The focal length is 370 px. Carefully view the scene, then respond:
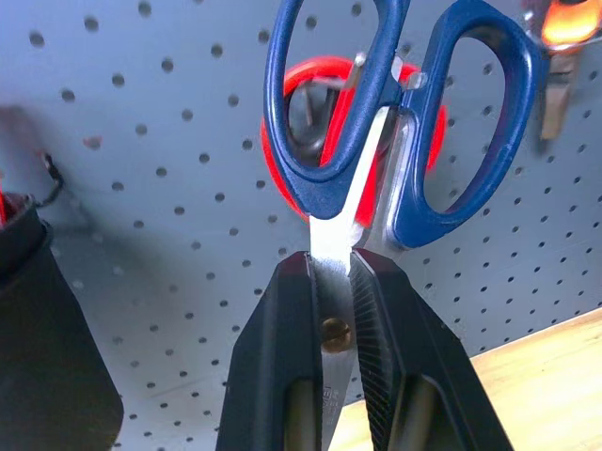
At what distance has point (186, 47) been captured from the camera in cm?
17.5

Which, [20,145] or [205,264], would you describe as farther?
[205,264]

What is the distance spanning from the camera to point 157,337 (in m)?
0.26

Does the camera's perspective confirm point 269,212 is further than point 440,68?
Yes

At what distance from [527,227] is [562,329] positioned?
0.438ft

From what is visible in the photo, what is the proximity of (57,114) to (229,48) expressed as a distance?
89 millimetres

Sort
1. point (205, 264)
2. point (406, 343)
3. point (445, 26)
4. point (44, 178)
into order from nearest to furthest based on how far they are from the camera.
point (406, 343), point (445, 26), point (44, 178), point (205, 264)

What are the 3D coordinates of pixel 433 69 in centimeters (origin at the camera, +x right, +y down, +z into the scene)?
(3.6, -4.3, 10.0)

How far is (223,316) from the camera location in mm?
258

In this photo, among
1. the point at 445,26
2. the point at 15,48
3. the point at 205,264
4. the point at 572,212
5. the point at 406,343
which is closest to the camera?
the point at 406,343

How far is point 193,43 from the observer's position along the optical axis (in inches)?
6.87

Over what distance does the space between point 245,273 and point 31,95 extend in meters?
0.15

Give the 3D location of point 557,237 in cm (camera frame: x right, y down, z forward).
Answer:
(20.0, 0.7, 28.8)

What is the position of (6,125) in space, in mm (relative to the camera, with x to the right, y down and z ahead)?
(-141, -49, 175)

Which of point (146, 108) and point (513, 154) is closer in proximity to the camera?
point (513, 154)

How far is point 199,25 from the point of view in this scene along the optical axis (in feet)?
0.56

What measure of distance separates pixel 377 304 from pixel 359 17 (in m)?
0.16

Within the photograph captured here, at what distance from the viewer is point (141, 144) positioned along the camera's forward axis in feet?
0.63

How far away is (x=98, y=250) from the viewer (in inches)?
8.46

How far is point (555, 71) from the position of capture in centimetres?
21.8

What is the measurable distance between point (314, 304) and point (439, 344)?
0.94 inches

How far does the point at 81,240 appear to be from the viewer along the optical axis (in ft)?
0.69

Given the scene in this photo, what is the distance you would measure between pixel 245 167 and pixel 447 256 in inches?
6.36
